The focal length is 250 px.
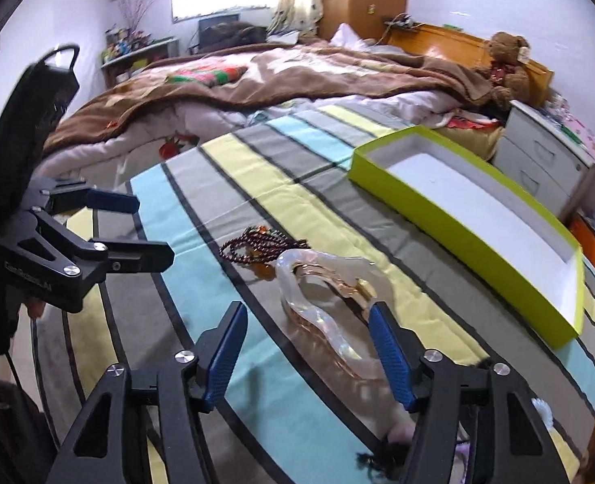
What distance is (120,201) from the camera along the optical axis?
0.598ft

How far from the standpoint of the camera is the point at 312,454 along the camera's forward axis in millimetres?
98

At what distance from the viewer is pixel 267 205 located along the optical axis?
21.9cm

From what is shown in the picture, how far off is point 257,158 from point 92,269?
219mm

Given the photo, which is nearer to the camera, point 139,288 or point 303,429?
point 303,429

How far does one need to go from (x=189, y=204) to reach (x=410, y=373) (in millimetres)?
222

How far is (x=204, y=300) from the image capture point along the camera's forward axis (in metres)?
0.159

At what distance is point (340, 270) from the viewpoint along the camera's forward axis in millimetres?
138

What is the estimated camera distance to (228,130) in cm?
50.6

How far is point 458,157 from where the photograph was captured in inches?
10.22

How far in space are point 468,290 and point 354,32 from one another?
2155 mm

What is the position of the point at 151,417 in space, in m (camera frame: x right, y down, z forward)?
(-0.089, 0.105, 0.103)

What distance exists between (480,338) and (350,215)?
0.148 meters

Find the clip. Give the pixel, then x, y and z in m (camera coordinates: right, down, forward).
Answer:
[328, 292], at (0.020, 0.034, 0.165)

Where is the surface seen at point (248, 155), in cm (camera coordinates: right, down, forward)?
(-5.7, -10.0, 27.5)

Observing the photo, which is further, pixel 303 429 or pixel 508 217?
pixel 508 217

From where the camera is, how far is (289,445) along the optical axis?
0.102m
